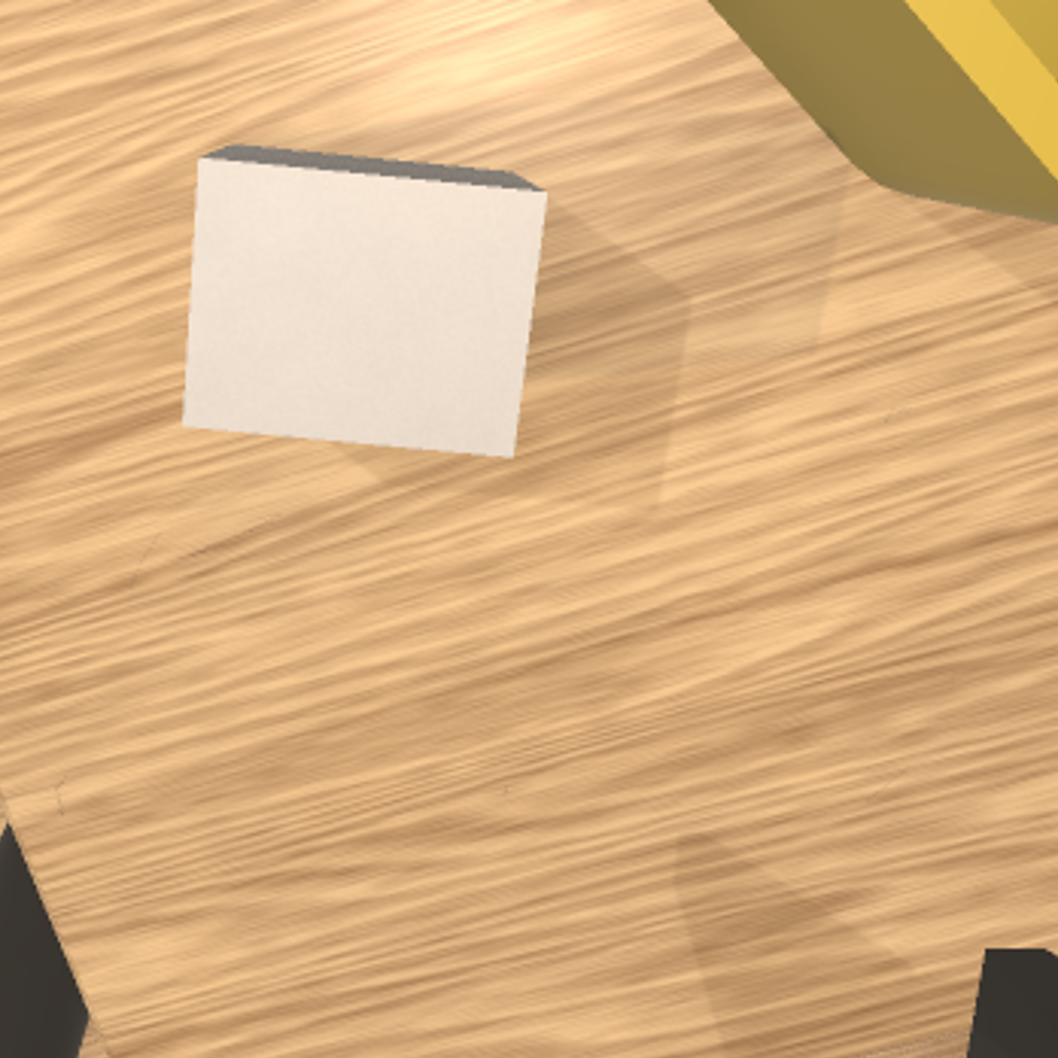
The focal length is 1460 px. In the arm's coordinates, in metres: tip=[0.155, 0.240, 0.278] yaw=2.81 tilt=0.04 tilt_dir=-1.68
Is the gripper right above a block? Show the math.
Block: at (360, 299)
Spot straight below the gripper: (369, 443)
Offset right in the image ~ -0.002 m
Offset up in the image ~ 0.035 m
Image right, in the arm's axes = (cos(yaw), sin(yaw)) = (cos(2.81), sin(2.81)) = (-0.946, 0.326)
Image up, in the arm's axes = (-sin(yaw), cos(yaw)) = (-0.326, -0.946)
Move = offset right * image right + offset up * image up = -0.002 * (-0.946, 0.326) + 0.035 * (-0.326, -0.946) = (-0.010, -0.034) m
Target = tip + move = (0.155, 0.240) + (-0.010, -0.034) = (0.145, 0.206) m
Length of the move = sqrt((-0.010)**2 + (-0.034)**2) = 0.035 m
Lined up (within 0.02 m)? 0.035 >= 0.02, so no
